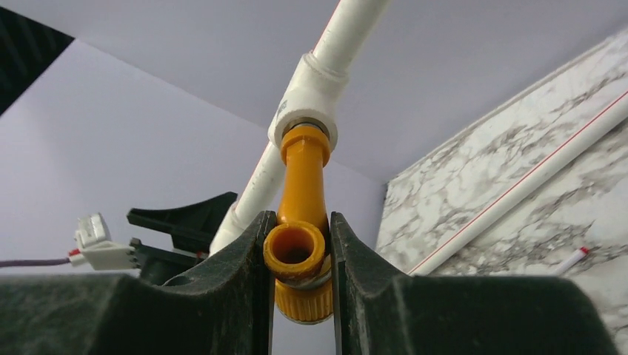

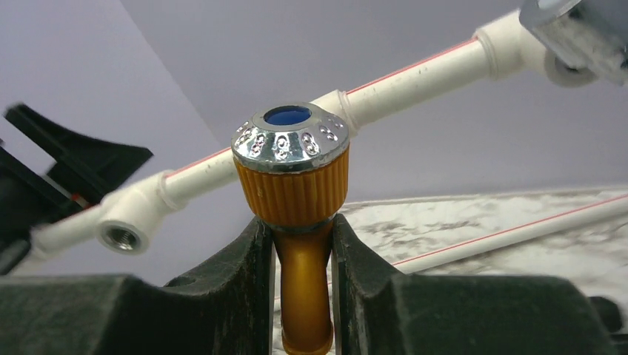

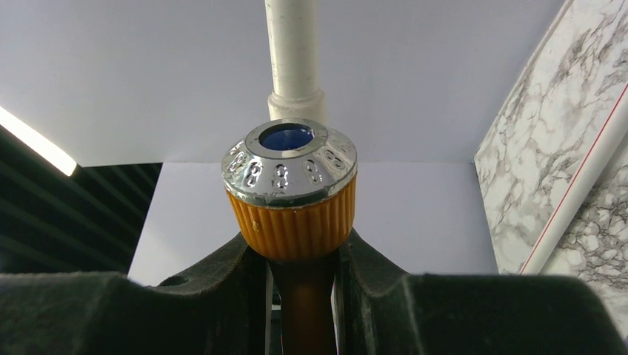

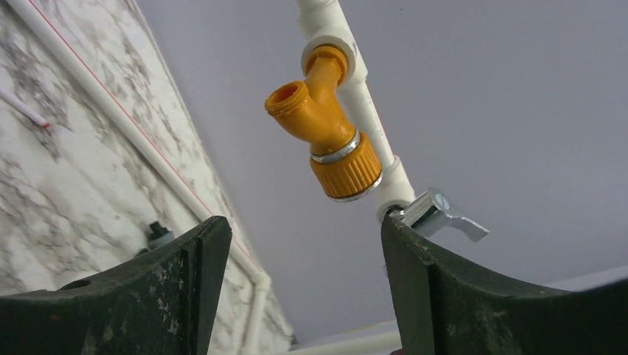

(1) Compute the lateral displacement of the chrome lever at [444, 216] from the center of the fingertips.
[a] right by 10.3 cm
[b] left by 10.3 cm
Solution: a
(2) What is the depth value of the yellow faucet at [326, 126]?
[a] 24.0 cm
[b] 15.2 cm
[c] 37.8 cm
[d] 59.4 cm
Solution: b
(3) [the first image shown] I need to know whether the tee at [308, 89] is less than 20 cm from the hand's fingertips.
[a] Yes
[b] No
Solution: a
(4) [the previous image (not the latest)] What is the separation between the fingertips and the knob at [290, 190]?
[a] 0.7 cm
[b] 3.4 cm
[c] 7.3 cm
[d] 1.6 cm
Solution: c
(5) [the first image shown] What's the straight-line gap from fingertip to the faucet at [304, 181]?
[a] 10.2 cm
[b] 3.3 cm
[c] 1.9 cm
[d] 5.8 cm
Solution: c
